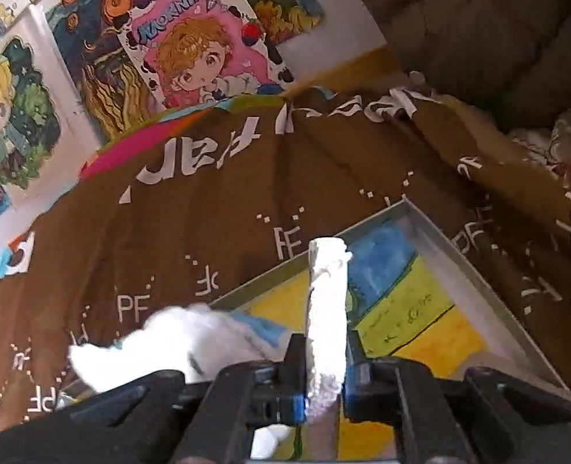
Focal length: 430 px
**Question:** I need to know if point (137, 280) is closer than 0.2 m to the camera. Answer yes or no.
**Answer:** No

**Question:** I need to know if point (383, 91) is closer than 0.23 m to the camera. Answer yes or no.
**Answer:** No

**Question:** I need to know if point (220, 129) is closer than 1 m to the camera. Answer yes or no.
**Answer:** Yes

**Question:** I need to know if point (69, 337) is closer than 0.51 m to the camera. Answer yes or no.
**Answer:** Yes

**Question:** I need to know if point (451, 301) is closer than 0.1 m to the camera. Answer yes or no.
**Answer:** No

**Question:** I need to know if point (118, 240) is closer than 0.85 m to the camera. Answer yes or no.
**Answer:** Yes

